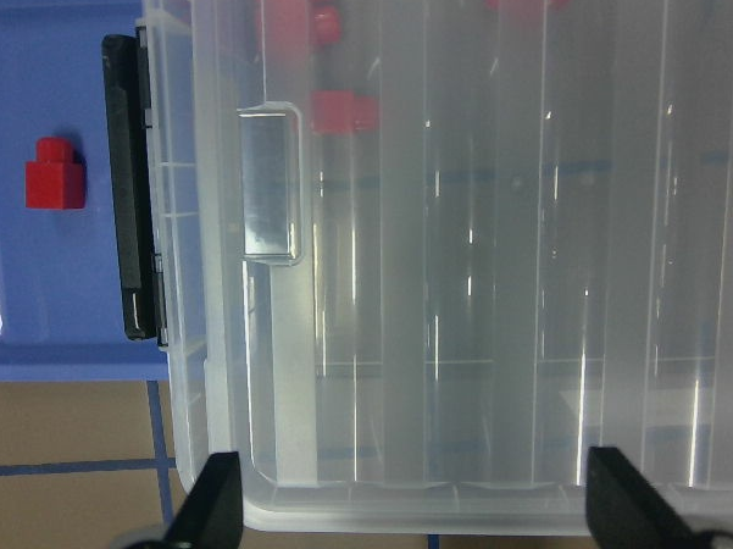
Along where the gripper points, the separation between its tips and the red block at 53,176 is 29.9 centimetres.
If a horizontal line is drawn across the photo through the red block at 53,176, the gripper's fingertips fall below it.
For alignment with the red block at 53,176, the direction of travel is left.
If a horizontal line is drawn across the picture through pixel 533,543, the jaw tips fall above it.
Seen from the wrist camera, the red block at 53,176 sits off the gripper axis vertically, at 8.9 centimetres up.
